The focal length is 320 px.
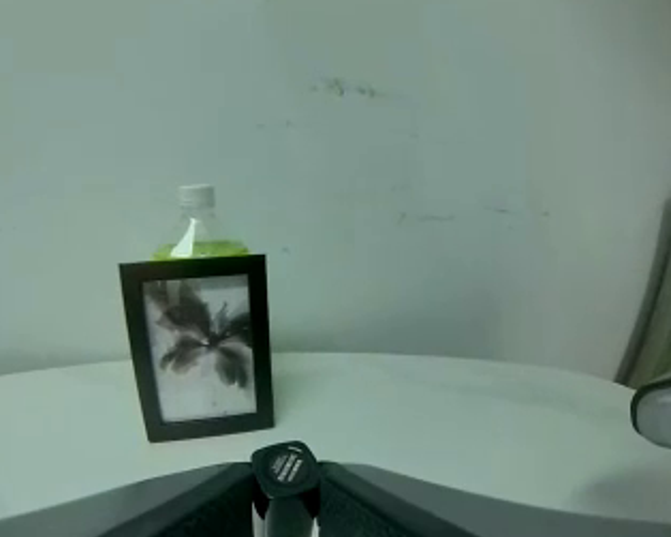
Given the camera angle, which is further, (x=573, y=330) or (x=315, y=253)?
(x=573, y=330)

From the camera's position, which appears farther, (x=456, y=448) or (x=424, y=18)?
(x=424, y=18)

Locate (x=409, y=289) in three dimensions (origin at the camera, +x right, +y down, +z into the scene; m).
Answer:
(0.104, 0.029, 0.457)

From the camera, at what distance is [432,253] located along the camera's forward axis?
18.03 inches

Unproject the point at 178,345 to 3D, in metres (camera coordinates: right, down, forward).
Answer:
(-0.123, 0.060, 0.231)

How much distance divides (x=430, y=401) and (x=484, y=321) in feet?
0.850

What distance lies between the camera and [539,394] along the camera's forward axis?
1.105ft

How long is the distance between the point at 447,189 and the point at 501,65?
8.32 inches

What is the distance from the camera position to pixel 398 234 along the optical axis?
432mm

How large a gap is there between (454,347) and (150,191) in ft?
1.600

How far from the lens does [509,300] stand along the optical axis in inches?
21.19

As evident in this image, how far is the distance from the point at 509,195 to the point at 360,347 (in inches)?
12.91

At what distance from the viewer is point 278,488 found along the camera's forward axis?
0.090 meters

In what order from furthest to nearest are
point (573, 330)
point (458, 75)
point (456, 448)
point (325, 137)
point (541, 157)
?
point (573, 330) > point (541, 157) > point (458, 75) > point (325, 137) > point (456, 448)

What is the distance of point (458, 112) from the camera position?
0.423 metres

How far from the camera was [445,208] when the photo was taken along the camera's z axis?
17.71 inches

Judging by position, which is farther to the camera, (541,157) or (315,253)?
(541,157)

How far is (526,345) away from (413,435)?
0.438m

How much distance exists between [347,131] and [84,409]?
0.420 metres

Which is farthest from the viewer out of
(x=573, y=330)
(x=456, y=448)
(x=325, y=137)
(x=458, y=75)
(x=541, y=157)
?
(x=573, y=330)

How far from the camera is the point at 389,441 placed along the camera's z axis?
10.25 inches

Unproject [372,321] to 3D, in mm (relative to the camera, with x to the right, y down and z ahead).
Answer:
(53, 73, 447)

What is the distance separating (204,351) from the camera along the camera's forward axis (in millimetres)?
239
